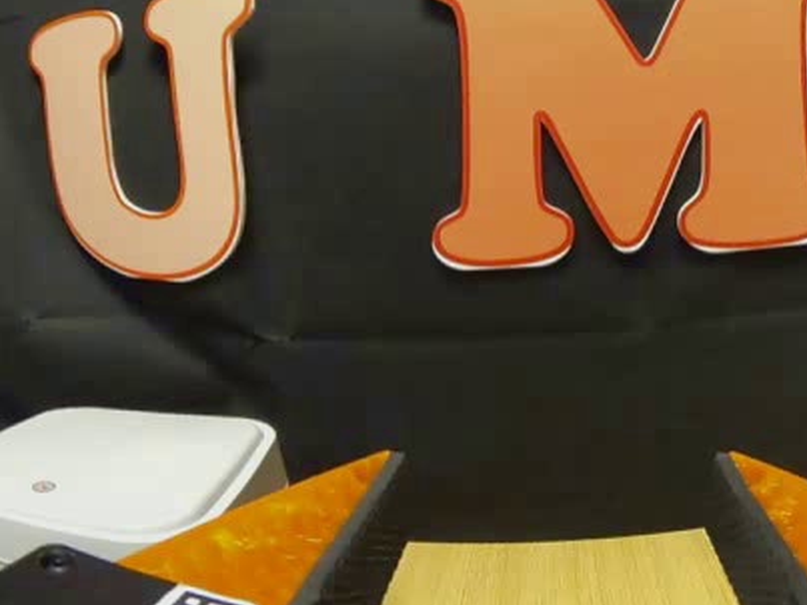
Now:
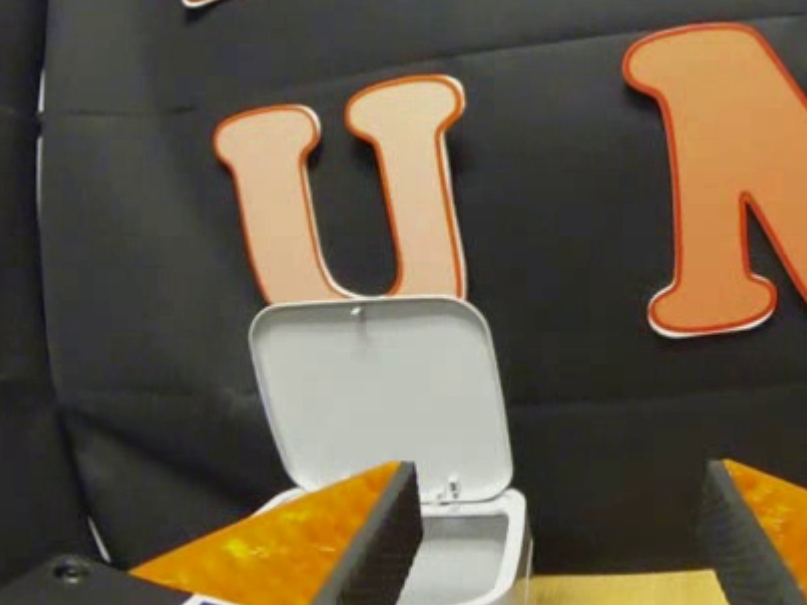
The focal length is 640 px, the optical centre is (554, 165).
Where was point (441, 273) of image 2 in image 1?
[221, 186]
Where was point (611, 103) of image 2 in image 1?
[412, 14]
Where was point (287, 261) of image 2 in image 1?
[83, 173]
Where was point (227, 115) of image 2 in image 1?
[43, 22]
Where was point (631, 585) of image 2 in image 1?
[442, 553]
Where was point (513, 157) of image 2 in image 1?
[303, 65]
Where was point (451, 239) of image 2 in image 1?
[232, 149]
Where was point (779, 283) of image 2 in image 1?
[578, 216]
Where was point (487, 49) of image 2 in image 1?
out of view
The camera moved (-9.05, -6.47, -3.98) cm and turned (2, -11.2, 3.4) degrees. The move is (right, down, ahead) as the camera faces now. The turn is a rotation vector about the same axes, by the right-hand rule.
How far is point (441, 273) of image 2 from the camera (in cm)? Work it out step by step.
In image 1: (221, 186)
Lens distortion: too large to triangulate
Estimated depth ≈ 66.6 cm
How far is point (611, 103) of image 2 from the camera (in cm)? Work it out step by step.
In image 1: (412, 14)
Lens distortion: too large to triangulate
Estimated depth ≈ 63.7 cm
